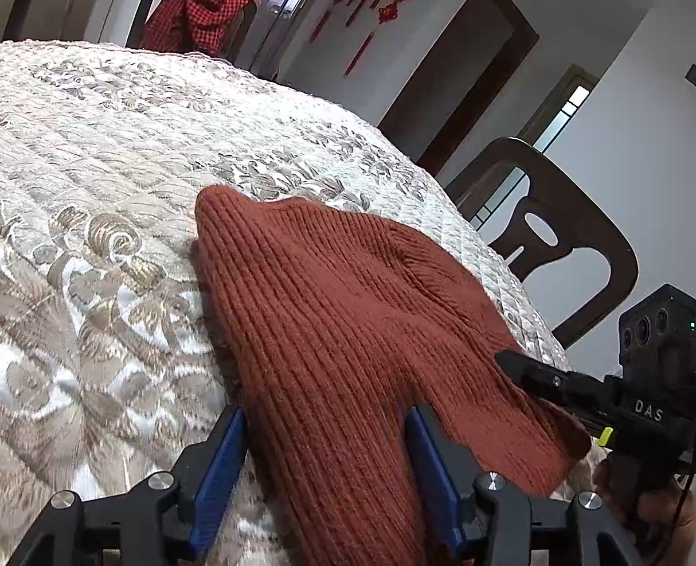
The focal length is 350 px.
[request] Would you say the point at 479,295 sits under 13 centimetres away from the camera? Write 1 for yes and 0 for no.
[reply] 0
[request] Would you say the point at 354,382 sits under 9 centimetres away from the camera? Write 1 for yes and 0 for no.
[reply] 0
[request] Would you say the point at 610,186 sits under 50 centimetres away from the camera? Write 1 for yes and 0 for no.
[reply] 0
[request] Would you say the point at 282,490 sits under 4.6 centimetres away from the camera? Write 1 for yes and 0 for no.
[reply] 0
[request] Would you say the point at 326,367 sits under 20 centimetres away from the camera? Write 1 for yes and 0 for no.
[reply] 1
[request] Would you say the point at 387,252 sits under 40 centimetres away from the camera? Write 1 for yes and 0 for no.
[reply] 1
